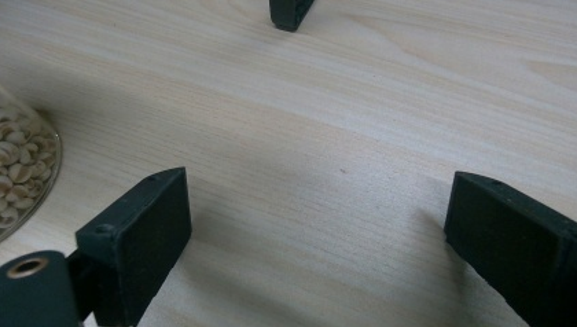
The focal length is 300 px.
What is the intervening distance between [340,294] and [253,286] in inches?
1.05

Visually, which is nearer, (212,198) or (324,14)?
(212,198)

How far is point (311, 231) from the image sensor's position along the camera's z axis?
0.10 meters

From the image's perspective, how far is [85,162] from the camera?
0.372 ft

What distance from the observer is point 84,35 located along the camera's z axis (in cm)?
14.8

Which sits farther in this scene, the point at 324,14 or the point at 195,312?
the point at 324,14

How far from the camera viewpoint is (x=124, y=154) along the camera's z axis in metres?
0.12

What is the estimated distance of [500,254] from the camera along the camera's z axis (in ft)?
0.23

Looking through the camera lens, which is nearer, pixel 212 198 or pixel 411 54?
pixel 212 198

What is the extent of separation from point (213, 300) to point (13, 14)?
0.18m

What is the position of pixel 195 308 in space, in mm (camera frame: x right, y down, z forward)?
(-28, 44, 90)

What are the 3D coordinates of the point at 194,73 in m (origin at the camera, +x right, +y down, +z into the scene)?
(-0.043, -0.041, 0.135)

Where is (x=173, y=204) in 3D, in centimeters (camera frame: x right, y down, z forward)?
(-2.9, 1.0, 7.6)

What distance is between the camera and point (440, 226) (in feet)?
0.33

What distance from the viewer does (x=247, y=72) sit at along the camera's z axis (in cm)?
13.5

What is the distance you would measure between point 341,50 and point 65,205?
130mm

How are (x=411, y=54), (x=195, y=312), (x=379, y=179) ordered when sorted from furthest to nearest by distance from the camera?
(x=411, y=54) > (x=379, y=179) > (x=195, y=312)

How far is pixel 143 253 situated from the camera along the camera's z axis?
0.06 meters

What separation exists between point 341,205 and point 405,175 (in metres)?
0.03

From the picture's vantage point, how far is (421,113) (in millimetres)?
124

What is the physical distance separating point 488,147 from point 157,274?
0.12m

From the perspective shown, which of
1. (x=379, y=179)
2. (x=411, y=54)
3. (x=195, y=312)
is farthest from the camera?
(x=411, y=54)
